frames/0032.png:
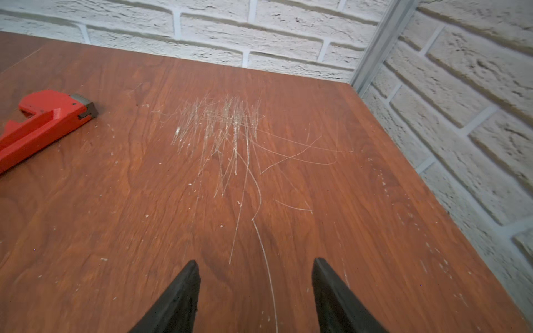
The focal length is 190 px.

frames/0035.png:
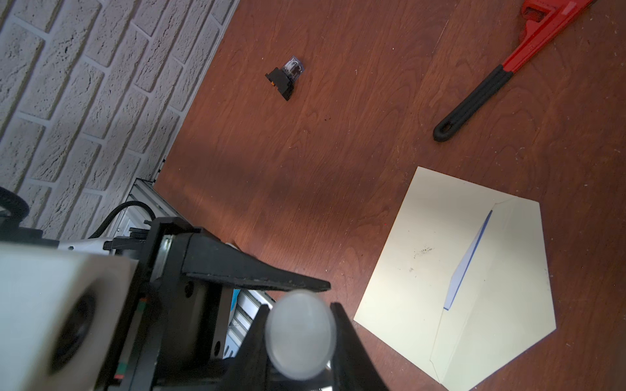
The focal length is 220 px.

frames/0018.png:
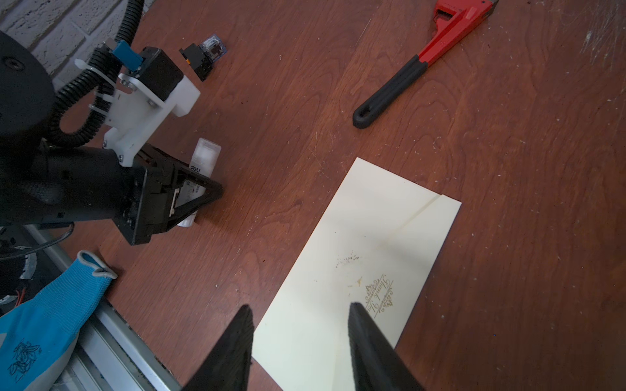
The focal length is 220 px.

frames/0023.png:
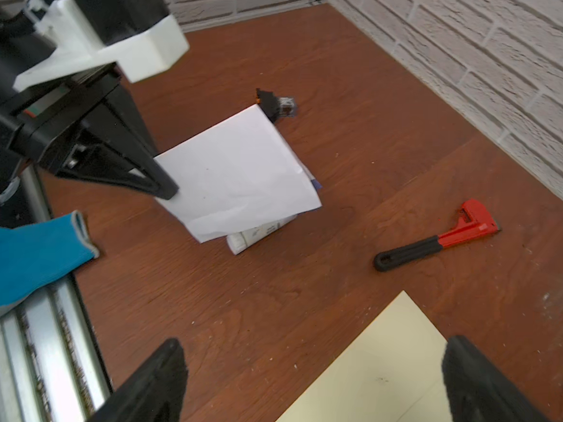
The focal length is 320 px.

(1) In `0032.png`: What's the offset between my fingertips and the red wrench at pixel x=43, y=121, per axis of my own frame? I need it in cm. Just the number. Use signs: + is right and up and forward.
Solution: (-22.3, +3.5, +13.6)
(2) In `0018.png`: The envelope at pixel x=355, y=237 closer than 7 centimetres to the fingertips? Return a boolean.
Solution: false
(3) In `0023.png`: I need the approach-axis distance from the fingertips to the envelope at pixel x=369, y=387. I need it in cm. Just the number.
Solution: 15.7
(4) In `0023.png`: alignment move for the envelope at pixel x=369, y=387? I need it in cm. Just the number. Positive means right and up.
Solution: (+6.5, -27.6)
